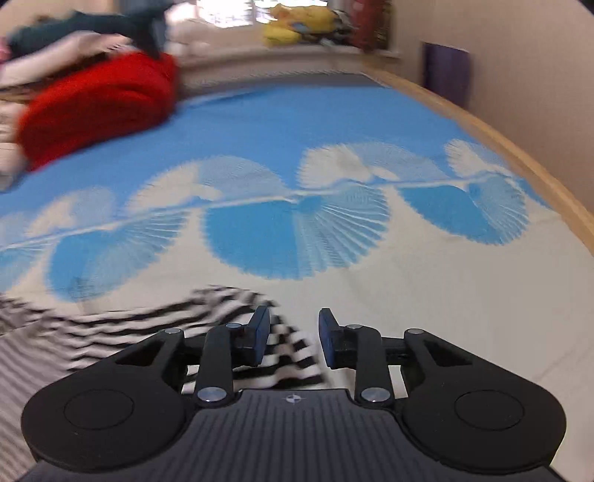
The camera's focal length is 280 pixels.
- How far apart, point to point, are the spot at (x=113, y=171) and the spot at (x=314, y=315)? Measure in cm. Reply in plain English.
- Straight-line distance, the spot at (x=113, y=171) to the spot at (x=314, y=315): 56.3 centimetres.
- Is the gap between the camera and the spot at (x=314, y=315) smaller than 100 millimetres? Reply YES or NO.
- NO
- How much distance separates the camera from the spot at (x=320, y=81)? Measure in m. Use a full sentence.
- The camera sees the spot at (x=320, y=81) at a depth of 0.945 metres.
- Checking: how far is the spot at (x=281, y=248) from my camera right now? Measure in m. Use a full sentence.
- The depth of the spot at (x=281, y=248) is 0.325 metres.
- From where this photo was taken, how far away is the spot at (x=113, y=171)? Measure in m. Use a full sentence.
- The spot at (x=113, y=171) sits 0.523 metres from the camera.
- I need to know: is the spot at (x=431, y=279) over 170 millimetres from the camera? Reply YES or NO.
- YES
